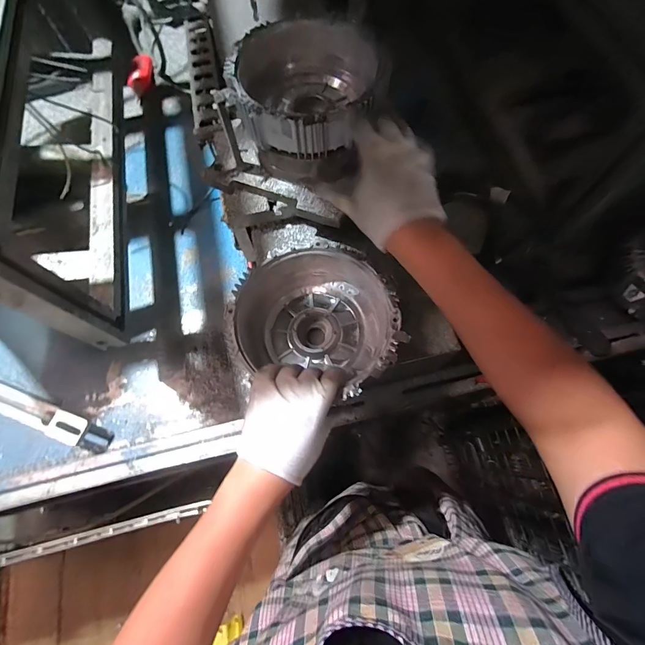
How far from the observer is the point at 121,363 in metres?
0.630

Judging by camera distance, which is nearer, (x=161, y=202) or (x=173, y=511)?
(x=173, y=511)

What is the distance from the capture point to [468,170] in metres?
0.783

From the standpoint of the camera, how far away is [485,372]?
33.6cm

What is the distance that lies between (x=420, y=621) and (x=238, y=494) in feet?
0.588

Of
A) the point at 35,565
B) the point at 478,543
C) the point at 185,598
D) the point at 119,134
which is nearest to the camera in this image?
the point at 185,598

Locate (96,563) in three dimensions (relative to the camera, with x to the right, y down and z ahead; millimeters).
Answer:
(-707, 757, 1072)

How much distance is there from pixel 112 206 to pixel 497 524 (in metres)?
1.139

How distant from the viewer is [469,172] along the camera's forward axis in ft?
2.573

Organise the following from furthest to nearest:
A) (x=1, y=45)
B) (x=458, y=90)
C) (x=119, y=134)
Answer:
(x=458, y=90)
(x=119, y=134)
(x=1, y=45)

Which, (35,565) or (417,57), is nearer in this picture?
(417,57)

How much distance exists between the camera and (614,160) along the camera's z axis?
17.30 inches

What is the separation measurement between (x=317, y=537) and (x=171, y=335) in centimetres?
43.1

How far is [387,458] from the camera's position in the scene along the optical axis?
3.988ft

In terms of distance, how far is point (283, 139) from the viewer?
426 millimetres

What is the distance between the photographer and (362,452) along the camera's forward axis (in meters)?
1.245

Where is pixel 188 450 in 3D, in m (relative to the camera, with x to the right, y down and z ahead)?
(-0.210, 0.201, 0.536)

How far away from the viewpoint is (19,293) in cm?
36.5

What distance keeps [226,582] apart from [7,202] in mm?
448

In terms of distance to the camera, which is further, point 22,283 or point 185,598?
point 22,283

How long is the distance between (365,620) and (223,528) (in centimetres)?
15.9

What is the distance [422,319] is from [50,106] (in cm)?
106.8

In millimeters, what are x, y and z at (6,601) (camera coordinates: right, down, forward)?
(-949, 839, 1026)
